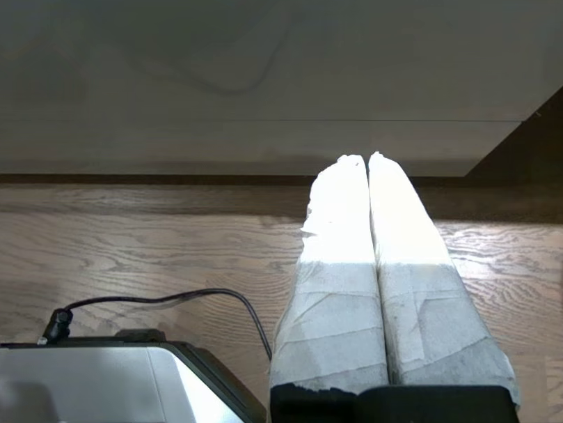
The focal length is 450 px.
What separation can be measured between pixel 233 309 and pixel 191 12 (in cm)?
59.3

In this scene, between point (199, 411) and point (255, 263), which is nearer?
point (199, 411)

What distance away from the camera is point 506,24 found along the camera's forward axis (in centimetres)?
30.3

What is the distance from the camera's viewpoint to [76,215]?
0.891m

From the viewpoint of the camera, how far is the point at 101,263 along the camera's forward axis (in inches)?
34.14

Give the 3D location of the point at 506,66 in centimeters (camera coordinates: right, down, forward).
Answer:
(19.0, -12.2, 36.0)

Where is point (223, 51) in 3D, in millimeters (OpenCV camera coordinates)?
(-46, -128, 366)

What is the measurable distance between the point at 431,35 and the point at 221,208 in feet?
1.938

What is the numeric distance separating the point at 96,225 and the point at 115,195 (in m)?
0.065

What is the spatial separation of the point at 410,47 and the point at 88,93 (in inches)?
12.44

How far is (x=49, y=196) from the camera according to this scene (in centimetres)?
90.4

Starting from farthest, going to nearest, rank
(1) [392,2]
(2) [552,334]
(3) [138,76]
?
(2) [552,334] → (3) [138,76] → (1) [392,2]

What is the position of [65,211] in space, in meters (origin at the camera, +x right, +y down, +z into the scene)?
(-0.405, 0.000, 0.895)

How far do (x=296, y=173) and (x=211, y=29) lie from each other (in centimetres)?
41.5

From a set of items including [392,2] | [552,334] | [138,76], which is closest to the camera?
[392,2]

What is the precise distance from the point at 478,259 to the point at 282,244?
354 millimetres

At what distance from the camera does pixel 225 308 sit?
2.699 feet

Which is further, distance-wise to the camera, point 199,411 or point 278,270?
point 278,270

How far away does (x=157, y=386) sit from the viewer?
56.7 cm

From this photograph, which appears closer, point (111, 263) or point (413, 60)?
point (413, 60)

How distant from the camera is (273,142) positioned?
0.593 m

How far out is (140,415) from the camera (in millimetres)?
562

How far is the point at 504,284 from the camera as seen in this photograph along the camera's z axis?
765 millimetres
